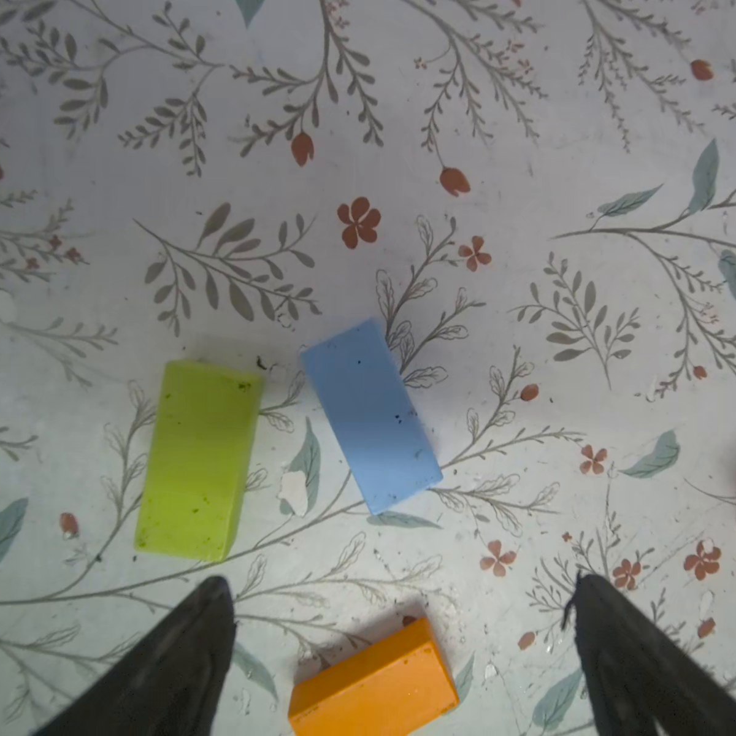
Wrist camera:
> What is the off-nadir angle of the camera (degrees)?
~5 degrees
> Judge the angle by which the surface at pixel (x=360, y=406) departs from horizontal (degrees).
~2 degrees
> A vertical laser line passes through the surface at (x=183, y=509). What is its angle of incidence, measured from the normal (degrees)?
~0 degrees
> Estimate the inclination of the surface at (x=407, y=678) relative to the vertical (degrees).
~88 degrees
